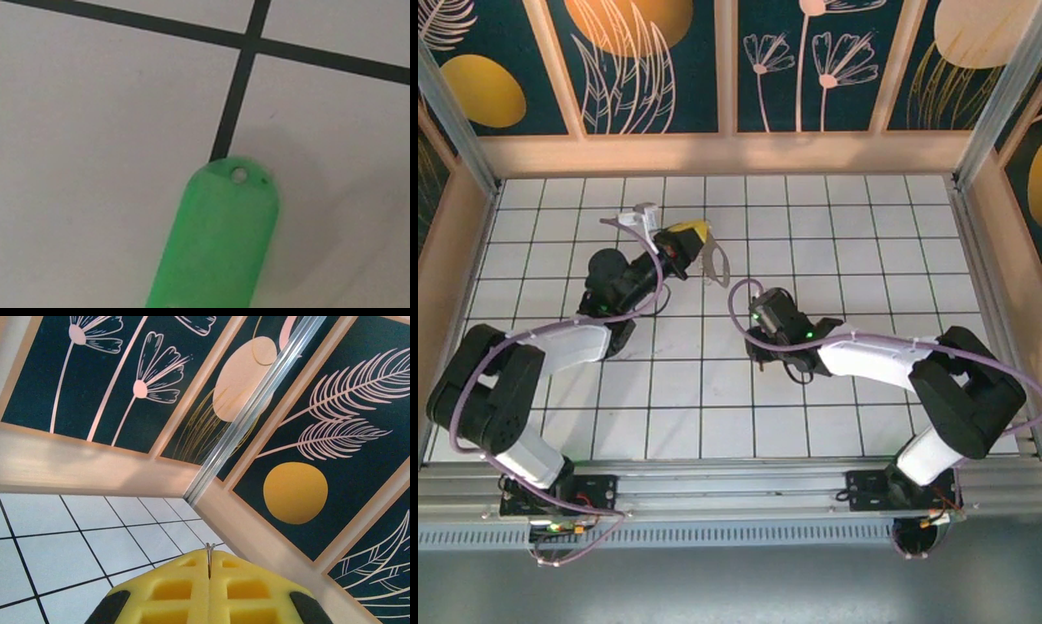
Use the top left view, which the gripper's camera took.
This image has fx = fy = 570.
> How far off is the white tiled floor at (13, 134) from whoever took this picture in centimeters? A rough figure will do. Spell it out.
fourteen centimetres
> Say the depth of pixel (120, 140). Measure in centimeters. A rough figure will do. Spell it out.
fourteen centimetres
> What's the distance to pixel (312, 295) from the camera position in centimeters? A rough figure will do. Spell it out.
twelve centimetres
> Determine the distance from pixel (67, 282) to the white tiled floor at (13, 134). Measure in centimeters. A rough figure will do. Spell it out.
four centimetres
> From the camera, how far is pixel (314, 104) in centimeters? A rough figure will do. Spell it out.
thirteen centimetres
> Please tell me the depth of pixel (153, 27) as seen from the camera. Measure in centimeters. A rough figure will do. Spell it out.
fourteen centimetres
> Would you say pixel (81, 193) sits under 8 centimetres away from the camera? Write 1 for yes and 0 for no.
0
